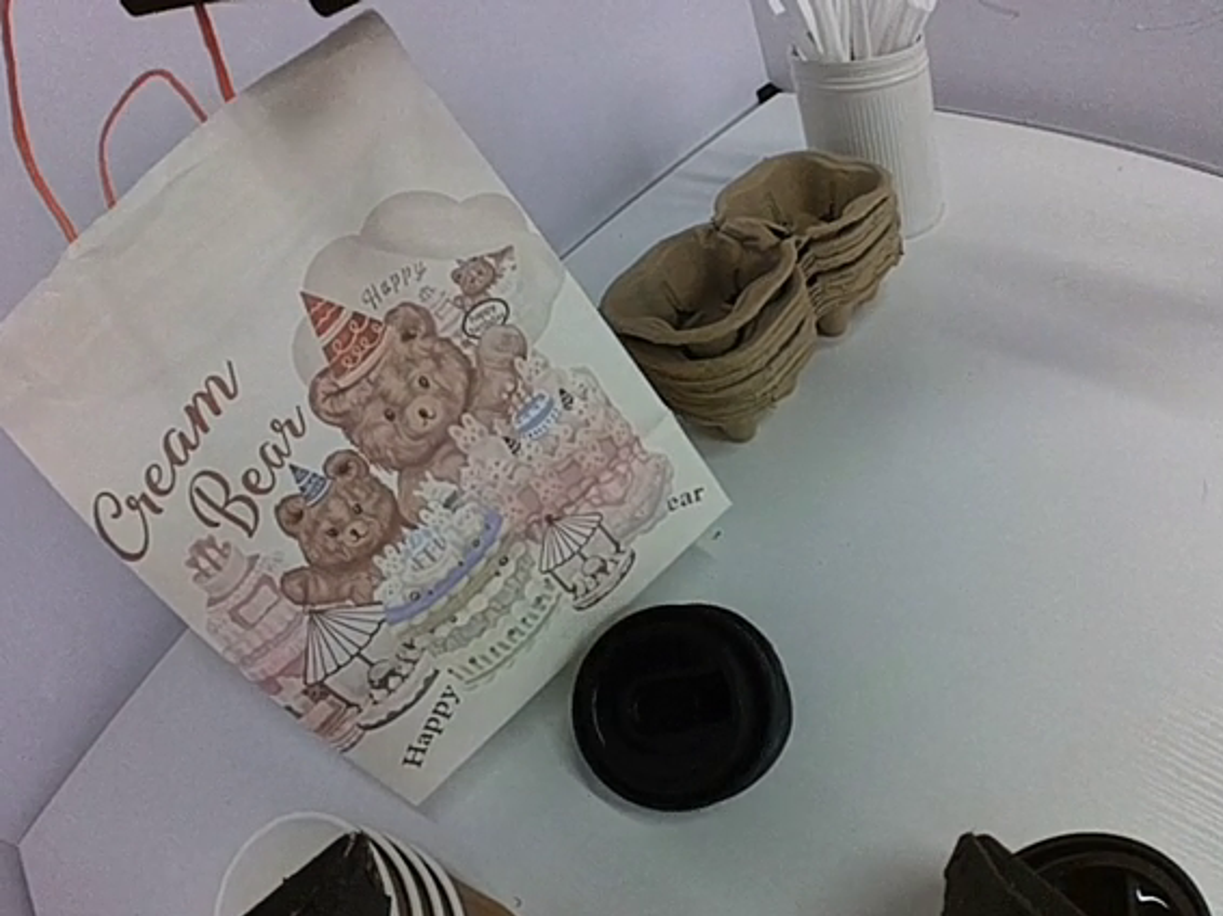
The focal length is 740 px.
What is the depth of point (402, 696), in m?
0.311
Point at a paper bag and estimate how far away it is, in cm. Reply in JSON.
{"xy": [314, 379], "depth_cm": 25.2}
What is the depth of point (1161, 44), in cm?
47.6
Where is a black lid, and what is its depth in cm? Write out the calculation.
Location: (679, 703)
Edge pixels: (573, 707), (789, 707)
Apparent span = 789 - 573 = 216 px
Physical span: about 9.9 cm
Distance = focal length * physical span / apparent span = 740 * 9.9 / 216 = 33.9 cm
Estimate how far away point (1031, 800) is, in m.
0.278
